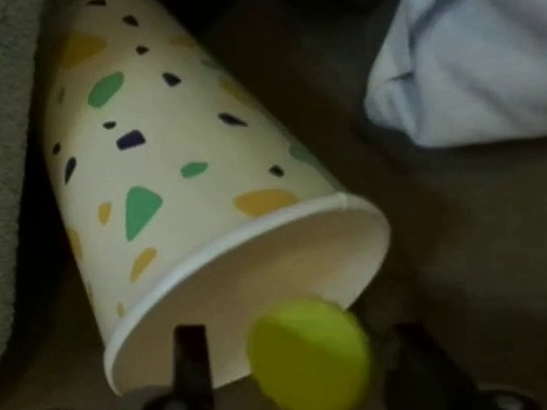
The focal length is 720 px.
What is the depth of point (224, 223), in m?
0.169
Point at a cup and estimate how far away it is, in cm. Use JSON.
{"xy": [219, 229], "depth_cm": 16.8}
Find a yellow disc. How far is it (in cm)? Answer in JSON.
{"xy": [322, 392], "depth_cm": 16.7}
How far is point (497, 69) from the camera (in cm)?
17.0
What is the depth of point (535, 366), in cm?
21.1
